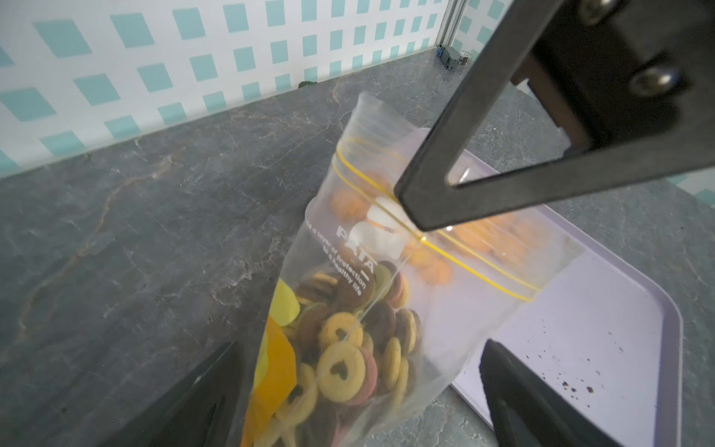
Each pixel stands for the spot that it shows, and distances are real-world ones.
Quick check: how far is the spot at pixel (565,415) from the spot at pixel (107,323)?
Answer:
Roughly 29.2 cm.
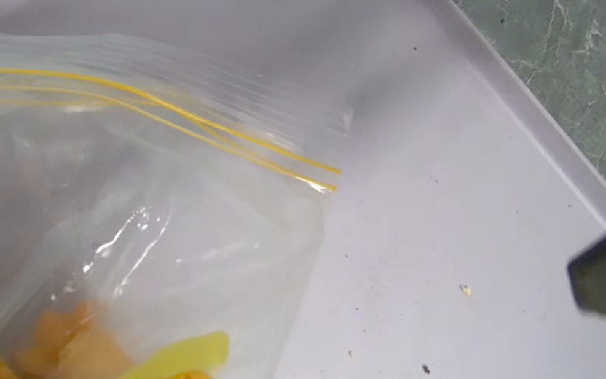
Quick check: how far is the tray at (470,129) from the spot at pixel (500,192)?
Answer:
Roughly 3.4 cm.
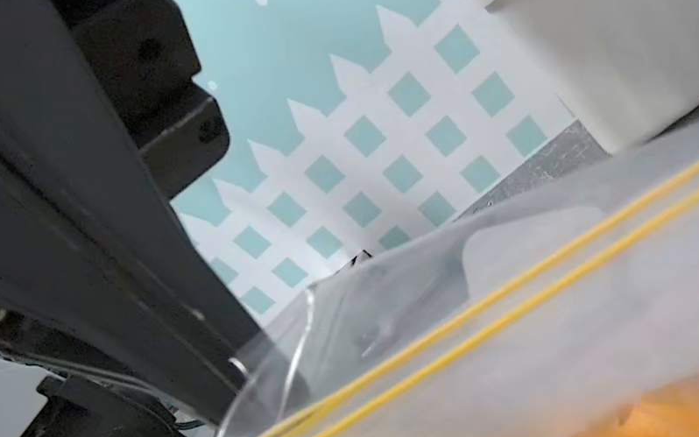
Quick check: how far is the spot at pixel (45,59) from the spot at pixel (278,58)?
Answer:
Roughly 48.4 cm.
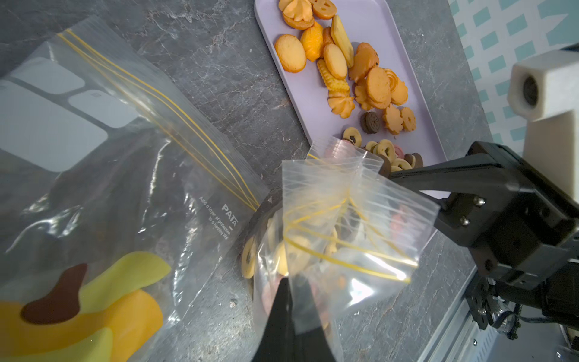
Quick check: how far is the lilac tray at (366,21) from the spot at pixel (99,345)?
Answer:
Roughly 45.1 cm.
